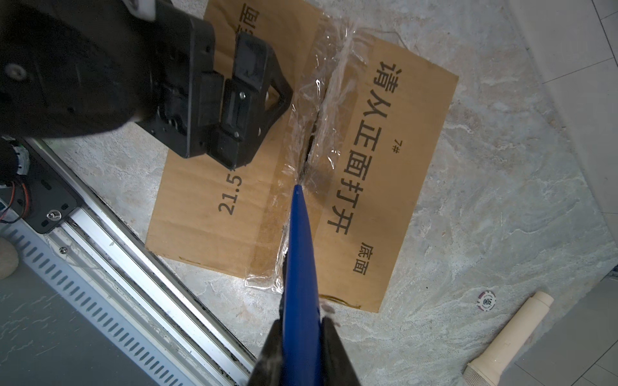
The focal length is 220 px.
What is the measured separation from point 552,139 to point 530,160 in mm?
57

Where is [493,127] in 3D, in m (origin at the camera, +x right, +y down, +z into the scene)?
(0.361, -0.140, 0.400)

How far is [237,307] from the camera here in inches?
14.67

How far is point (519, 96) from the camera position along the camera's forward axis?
1.311 feet

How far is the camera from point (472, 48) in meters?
0.377

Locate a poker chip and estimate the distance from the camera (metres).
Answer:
[487, 300], 0.441 metres

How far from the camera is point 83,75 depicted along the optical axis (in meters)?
0.089

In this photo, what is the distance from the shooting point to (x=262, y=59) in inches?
4.48

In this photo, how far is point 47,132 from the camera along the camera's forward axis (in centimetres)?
9.0

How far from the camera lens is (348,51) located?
0.564 ft

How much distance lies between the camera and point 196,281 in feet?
1.174

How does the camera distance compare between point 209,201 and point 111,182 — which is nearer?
point 209,201

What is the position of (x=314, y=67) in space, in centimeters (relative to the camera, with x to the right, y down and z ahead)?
(1.4, -10.8, 17.6)

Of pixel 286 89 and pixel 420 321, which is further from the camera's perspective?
pixel 420 321

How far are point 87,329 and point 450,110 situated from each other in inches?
27.29

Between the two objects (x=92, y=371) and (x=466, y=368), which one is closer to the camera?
(x=92, y=371)

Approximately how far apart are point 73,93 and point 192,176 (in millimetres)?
86

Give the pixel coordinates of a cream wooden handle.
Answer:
[511, 337]

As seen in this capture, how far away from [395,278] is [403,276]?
1.7 centimetres
